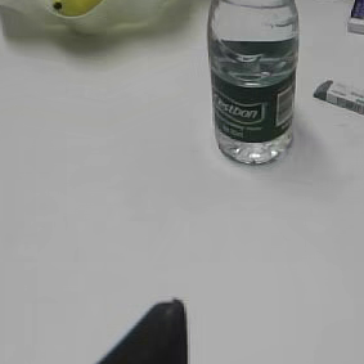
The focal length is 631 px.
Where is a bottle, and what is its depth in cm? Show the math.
Position in the image: (252, 46)
Edge pixels: (209, 38), (299, 38)
Size in the image = 299 - 209 = 90 px
Real size ~ 5.4 cm
Depth = focal length * real size / size in the image = 631 * 5.4 / 90 = 37.9 cm
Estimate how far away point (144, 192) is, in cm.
44.0
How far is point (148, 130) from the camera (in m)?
0.48
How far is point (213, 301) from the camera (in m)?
0.39
